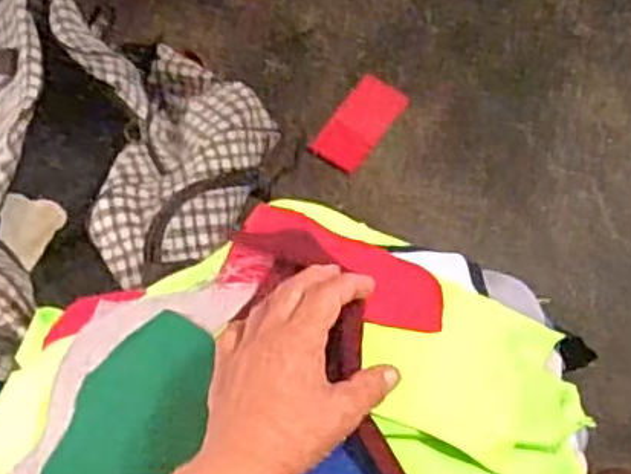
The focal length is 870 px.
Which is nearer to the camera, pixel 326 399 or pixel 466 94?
pixel 326 399

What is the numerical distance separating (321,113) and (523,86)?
0.838 ft

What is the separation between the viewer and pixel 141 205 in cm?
99.4

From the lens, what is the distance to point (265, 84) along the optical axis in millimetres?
1169

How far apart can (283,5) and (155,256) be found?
44.8cm

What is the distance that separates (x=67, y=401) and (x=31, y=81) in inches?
22.98

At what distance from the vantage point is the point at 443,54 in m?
1.143

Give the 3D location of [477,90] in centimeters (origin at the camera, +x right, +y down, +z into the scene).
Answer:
(20.4, -18.1, 110.0)

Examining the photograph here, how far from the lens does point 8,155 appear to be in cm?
106.4

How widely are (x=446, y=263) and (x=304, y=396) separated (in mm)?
204

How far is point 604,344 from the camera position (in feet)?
3.029

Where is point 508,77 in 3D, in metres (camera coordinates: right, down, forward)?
(0.243, -0.199, 1.100)

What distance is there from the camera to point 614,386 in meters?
0.902

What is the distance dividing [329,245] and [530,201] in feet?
1.562

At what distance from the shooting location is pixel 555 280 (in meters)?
0.973

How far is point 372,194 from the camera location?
1073mm

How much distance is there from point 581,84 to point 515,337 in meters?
0.602

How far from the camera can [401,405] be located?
1.714 feet

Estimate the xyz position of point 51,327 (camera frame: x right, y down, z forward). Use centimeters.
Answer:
(-18.1, 6.6, 64.2)
